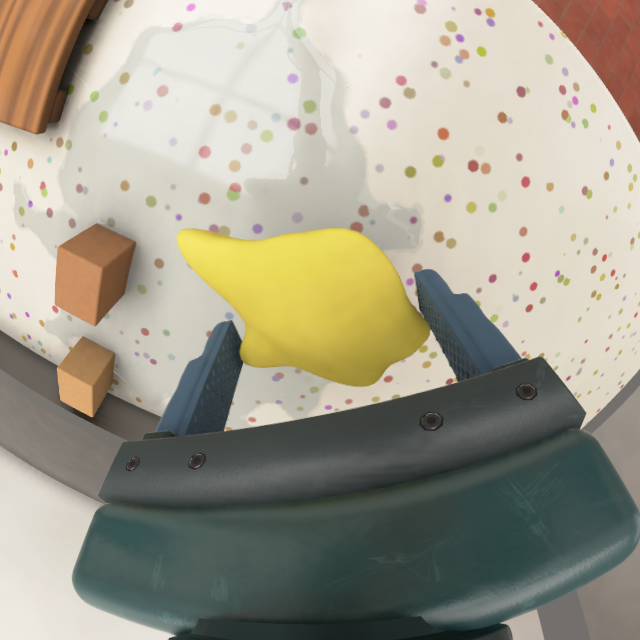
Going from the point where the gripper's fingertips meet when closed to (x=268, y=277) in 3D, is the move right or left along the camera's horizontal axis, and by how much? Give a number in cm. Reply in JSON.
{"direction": "left", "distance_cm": 2.2}

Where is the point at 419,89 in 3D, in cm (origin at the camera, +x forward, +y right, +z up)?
(15.6, 6.1, 14.2)

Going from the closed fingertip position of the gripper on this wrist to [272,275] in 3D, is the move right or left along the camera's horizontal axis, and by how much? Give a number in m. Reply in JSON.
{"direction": "left", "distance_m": 0.021}

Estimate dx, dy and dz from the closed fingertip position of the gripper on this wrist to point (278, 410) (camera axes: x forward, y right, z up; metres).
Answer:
(0.151, -0.043, -0.091)

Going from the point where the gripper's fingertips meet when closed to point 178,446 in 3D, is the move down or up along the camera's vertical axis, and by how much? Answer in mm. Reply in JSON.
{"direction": "down", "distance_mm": 34}

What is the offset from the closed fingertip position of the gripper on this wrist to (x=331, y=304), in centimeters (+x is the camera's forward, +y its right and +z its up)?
(-2.3, 0.2, 0.3)

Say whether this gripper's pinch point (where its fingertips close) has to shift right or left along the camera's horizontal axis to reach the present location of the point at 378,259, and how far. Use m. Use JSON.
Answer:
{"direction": "right", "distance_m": 0.021}

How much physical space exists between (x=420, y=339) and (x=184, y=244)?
115 mm

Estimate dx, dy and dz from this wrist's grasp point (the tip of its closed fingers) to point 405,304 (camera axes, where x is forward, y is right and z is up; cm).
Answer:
(-1.3, 3.6, 0.4)

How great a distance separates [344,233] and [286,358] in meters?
0.060

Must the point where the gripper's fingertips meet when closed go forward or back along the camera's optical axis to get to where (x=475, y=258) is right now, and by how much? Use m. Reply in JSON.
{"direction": "forward", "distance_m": 0.067}

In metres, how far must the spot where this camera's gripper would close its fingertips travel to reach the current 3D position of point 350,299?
0.025

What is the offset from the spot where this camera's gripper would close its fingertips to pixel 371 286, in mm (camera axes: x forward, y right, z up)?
(-22, 19, 11)

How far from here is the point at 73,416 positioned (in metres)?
0.251

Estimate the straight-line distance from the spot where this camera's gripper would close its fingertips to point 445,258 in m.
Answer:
0.119

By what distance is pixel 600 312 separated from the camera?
249 mm

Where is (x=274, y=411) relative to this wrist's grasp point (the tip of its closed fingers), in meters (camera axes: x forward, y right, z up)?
(0.151, -0.047, -0.093)

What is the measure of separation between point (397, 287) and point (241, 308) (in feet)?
0.220

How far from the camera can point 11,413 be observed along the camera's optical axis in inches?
12.46

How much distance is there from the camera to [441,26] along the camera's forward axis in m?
0.130
